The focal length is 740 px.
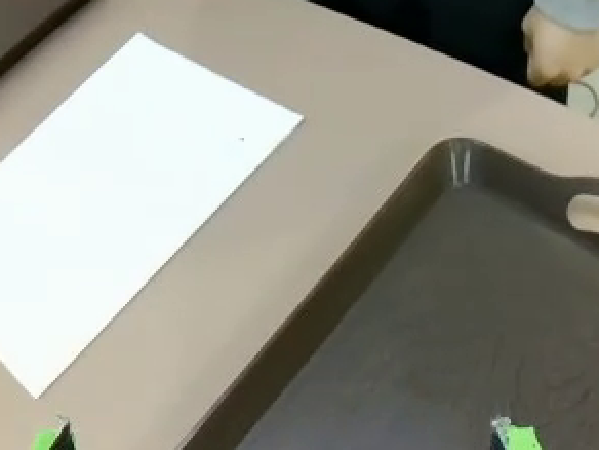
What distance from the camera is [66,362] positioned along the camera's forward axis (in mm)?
504

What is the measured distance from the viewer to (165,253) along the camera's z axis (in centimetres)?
54.1

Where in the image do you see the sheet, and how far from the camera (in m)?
[109,202], 0.578 m

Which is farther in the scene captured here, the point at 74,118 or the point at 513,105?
the point at 74,118

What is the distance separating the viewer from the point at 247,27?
66.3cm

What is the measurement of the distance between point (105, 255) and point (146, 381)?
113 millimetres

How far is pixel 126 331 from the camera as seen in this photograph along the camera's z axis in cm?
51.0

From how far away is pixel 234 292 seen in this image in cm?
51.1

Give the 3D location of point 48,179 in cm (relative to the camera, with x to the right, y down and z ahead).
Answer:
(-21.4, -3.8, 60.7)

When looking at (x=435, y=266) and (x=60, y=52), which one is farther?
(x=60, y=52)

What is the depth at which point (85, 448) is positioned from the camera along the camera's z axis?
1.530ft

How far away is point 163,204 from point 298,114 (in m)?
0.130

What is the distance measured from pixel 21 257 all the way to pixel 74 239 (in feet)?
0.160

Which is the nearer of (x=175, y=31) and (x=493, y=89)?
(x=493, y=89)

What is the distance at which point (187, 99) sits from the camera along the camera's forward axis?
2.049ft

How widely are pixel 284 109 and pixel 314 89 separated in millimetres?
32

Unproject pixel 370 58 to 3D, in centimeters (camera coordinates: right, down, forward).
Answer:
(6.0, -14.0, 61.2)

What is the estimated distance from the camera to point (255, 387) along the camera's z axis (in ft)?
1.459
